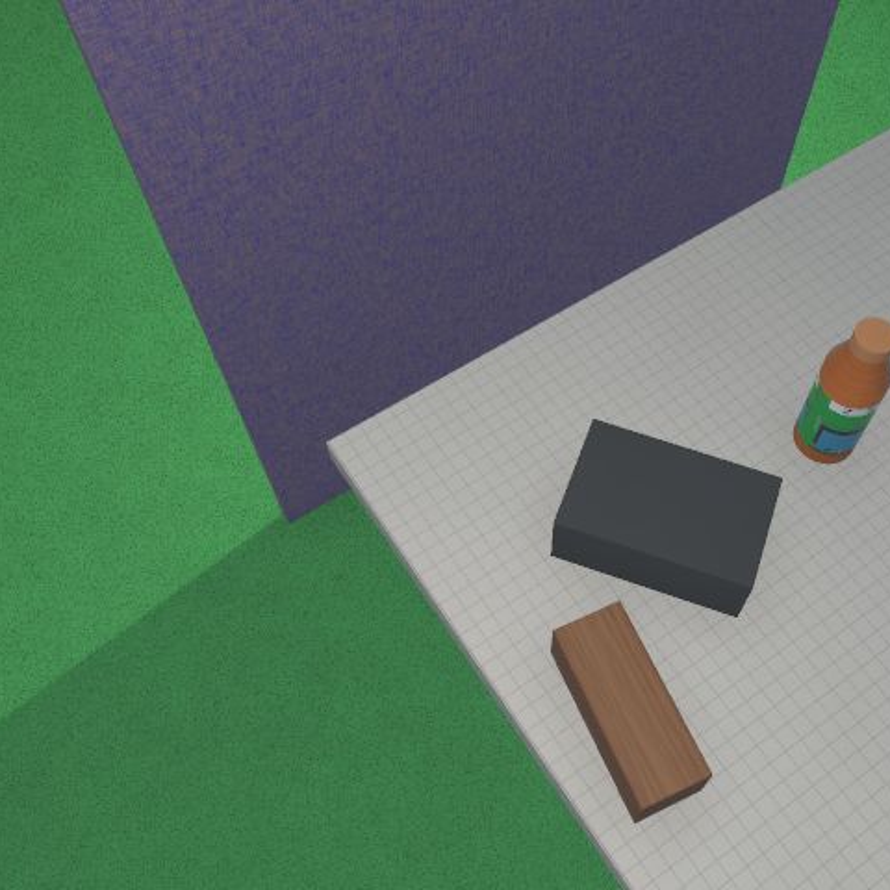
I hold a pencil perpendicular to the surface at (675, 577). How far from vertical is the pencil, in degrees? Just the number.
90

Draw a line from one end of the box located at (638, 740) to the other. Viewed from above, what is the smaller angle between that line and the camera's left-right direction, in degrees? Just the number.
67

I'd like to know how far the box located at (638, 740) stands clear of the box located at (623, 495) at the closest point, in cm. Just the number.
3.5

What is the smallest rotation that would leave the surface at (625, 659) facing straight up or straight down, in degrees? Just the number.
0

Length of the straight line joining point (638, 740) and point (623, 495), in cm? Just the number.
17.0

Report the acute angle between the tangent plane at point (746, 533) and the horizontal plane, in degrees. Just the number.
0

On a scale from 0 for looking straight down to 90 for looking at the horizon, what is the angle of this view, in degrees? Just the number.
29

